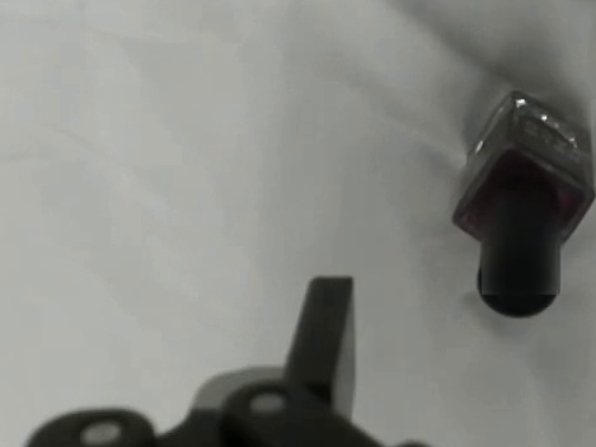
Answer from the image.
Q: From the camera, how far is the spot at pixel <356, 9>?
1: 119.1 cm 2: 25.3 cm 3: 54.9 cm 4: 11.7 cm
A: 2
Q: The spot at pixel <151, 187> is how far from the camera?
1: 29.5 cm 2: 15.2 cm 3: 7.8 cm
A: 1
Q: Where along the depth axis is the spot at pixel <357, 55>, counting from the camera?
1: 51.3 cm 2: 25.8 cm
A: 2
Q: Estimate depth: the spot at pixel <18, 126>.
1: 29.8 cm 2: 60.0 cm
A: 1
